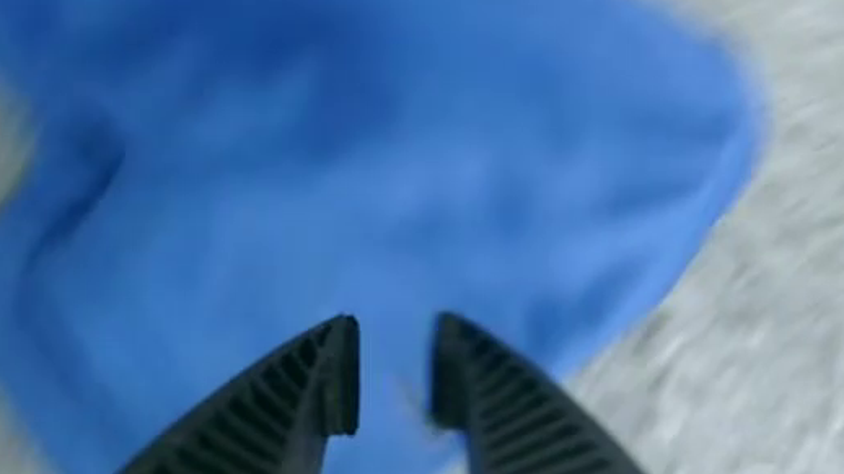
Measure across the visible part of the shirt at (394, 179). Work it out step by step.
Actual span ≈ 22.1 cm
Edges: (25, 179), (748, 179)
Span in pixels = 748 − 25 = 723 px
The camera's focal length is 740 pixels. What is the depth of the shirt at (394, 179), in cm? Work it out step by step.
Distance from the camera = focal length × actual span ÷ span in pixels = 740 × 22.1 ÷ 723 = 22.6 cm
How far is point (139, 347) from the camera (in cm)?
20.4
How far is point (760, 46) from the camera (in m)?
0.250
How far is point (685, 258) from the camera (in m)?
0.233
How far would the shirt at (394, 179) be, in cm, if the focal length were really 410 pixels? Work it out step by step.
Distance from the camera = focal length × actual span ÷ span in pixels = 410 × 22.1 ÷ 723 = 12.5 cm
